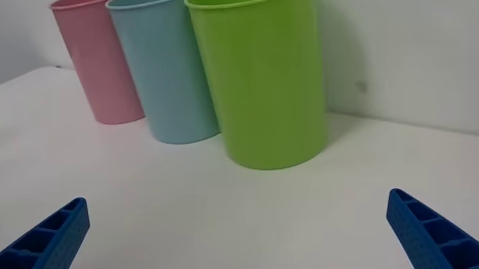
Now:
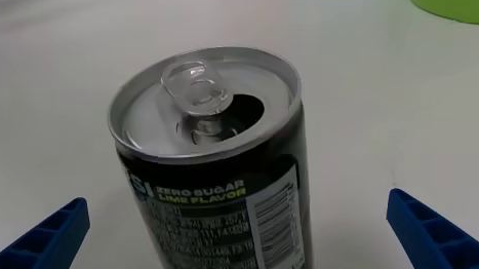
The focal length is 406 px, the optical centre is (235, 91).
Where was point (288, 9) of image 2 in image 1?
[144, 167]
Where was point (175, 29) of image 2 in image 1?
[61, 195]
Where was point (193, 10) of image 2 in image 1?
[75, 174]
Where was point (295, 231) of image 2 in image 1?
out of view
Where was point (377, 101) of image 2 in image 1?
[187, 244]
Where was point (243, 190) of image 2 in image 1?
out of view
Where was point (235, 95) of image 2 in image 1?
out of view
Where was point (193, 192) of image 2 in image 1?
out of view
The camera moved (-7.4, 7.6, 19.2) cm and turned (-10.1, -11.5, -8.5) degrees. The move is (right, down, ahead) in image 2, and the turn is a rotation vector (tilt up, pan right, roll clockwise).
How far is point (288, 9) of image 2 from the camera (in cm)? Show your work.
Same point in image 1: (144, 167)
Lens distortion: small
Without the rotation = (144, 167) rotated by (10.1, 11.5, 8.5) degrees = (223, 86)
Shift in y = 86 - 9 = 77 px
Pixels from centre = 86 - 91 = -5 px
Depth = (focal length * move down - pixels from centre * move ahead) / shift = (406 * 7.6 - (-5) * 19.2) / 77 = (3085.6 - (-96)) / 77 = 3181.6 / 77 = 41.3 cm
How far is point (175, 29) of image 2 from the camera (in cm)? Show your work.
Same point in image 1: (61, 195)
Lens distortion: small
Without the rotation = (61, 195) rotated by (10.1, 11.5, 8.5) degrees = (147, 99)
Shift in y = 99 - 29 = 70 px
Pixels from centre = 99 - 91 = 8 px
Depth = (focal length * move down - pixels from centre * move ahead) / shift = (406 * 7.6 - 8 * 19.2) / 70 = (3085.6 - 153.6) / 70 = 2932 / 70 = 41.9 cm
